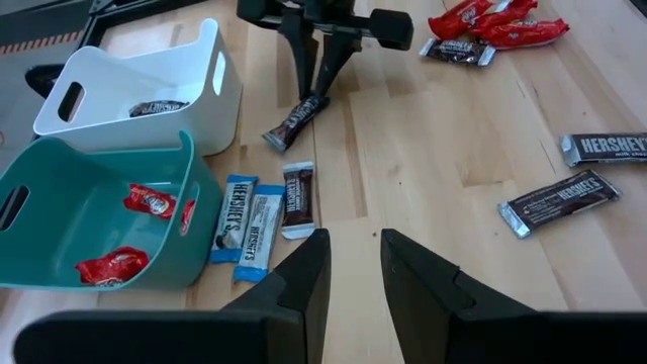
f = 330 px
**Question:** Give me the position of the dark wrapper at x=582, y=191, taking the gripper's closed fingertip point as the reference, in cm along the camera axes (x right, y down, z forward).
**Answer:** (19.3, -1.4, 14.8)

